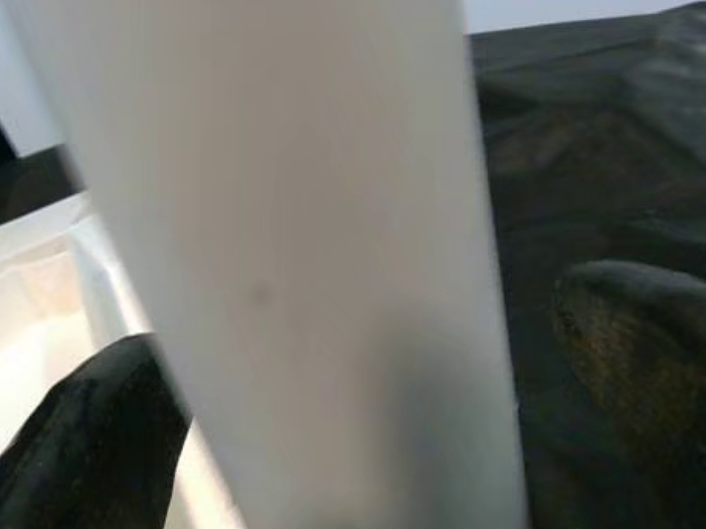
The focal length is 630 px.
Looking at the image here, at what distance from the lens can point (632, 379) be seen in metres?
0.082

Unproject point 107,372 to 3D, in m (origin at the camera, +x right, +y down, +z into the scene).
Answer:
(-0.030, 0.013, 0.075)

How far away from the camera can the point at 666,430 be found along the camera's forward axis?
0.083 metres

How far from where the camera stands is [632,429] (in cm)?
8.5

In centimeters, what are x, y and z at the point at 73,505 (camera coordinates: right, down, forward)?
(-2.8, 2.4, 6.3)

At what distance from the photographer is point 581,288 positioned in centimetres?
9.1

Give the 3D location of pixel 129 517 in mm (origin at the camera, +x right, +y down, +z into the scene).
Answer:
(-26, 30, 73)

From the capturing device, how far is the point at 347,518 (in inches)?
3.38

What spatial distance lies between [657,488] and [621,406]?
0.042 ft

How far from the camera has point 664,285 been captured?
8.1 centimetres

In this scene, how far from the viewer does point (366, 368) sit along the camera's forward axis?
0.077 meters

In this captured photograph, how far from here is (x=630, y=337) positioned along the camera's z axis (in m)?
0.081

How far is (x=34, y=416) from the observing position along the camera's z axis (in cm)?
6.9
